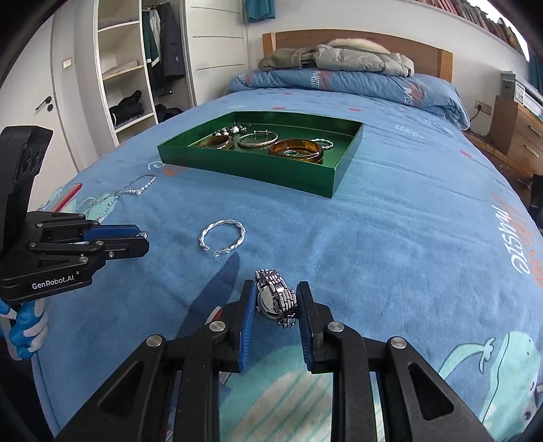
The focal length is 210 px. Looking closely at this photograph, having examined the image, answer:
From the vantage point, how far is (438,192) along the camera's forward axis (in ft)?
0.705

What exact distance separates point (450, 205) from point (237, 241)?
0.256 m

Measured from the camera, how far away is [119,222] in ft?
0.709

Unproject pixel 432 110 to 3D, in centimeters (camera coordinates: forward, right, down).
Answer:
(77.0, 86.7, -67.5)

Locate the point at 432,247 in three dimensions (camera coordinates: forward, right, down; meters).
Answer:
(0.152, 0.142, 0.014)

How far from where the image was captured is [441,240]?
0.156m

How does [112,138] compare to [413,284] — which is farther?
[112,138]

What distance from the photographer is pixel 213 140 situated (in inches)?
13.75

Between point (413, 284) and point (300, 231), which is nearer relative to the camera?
point (413, 284)

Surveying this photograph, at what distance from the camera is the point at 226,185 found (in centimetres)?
23.7

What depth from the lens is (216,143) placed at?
34.9cm

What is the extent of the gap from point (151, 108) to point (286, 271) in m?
1.516

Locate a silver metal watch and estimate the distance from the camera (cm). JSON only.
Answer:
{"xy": [276, 298], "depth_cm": 11.0}

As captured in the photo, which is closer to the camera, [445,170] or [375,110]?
[445,170]

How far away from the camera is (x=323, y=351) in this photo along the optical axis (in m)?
0.067

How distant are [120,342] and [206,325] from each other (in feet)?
0.347

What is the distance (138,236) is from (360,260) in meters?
0.184

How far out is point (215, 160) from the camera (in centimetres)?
25.2
